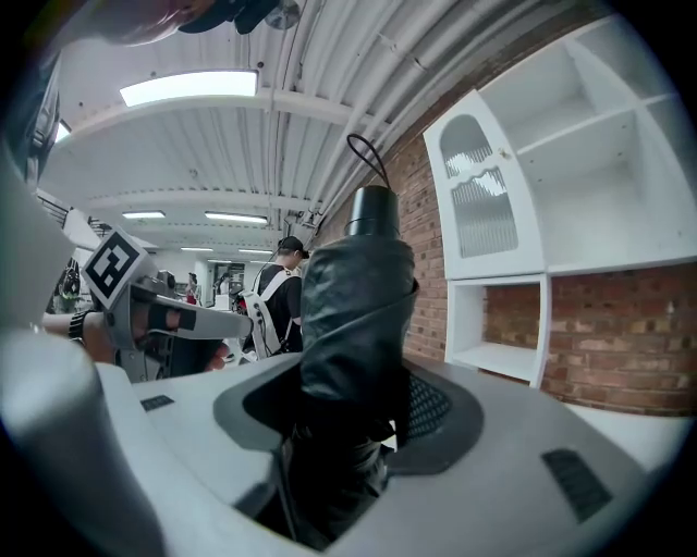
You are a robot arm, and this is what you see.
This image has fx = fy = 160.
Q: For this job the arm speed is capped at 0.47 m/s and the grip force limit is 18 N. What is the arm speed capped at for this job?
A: The arm speed is capped at 0.47 m/s.
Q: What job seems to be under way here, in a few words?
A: Picking up or moving an umbrella
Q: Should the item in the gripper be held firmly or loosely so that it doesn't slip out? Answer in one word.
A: Firmly
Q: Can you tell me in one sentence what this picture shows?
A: A gripper holds a black folded umbrella upright in a workshop-like room with white shelving, a brick wall and a person in a cap in the background.
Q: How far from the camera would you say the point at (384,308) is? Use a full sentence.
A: As far as I can tell, the point at (384,308) is 8.0 centimetres from the camera.
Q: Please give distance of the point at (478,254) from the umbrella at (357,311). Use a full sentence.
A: A straight line from the point at (478,254) to the umbrella at (357,311) would be 49.3 centimetres long.
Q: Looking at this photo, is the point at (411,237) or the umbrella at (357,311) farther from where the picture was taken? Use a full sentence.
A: When the point at (411,237) and the umbrella at (357,311) are compared by camera distance, the farther is the point at (411,237).
